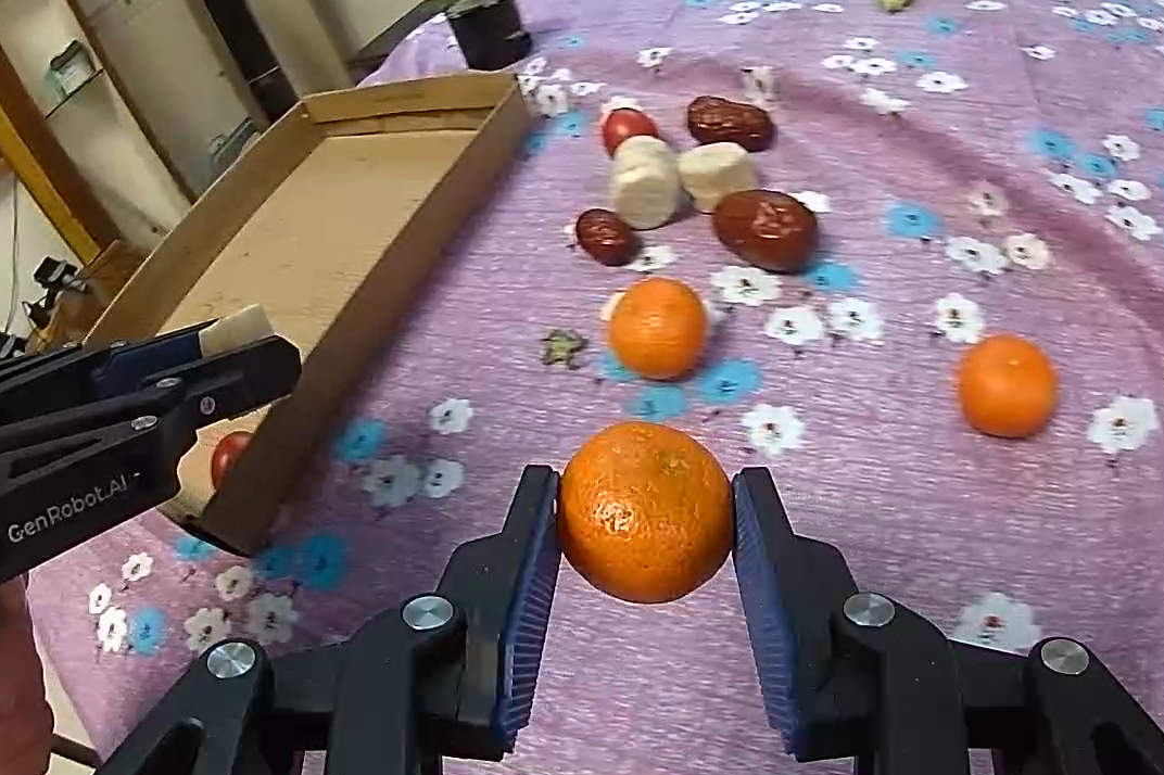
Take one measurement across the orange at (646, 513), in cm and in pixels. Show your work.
True size ~ 3.2 cm
Edges: (646, 423), (646, 604)
Size in pixels = 604 - 423 = 181 px
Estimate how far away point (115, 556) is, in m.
0.24
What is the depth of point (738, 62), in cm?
35.6
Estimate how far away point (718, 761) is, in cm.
14.9
